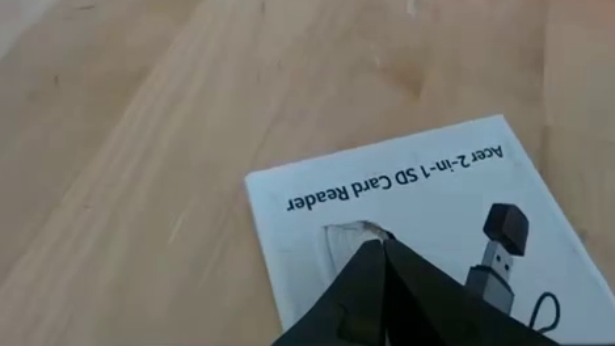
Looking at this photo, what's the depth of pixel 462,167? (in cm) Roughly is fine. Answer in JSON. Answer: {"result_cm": 12}
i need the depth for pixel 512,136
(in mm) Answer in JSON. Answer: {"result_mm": 115}
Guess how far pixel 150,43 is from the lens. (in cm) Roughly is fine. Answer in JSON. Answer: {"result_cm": 13}
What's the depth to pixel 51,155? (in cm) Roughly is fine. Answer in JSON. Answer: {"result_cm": 11}
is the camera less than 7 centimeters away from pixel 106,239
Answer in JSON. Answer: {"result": false}
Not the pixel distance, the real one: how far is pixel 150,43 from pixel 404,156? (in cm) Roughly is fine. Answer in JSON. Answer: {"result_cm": 8}
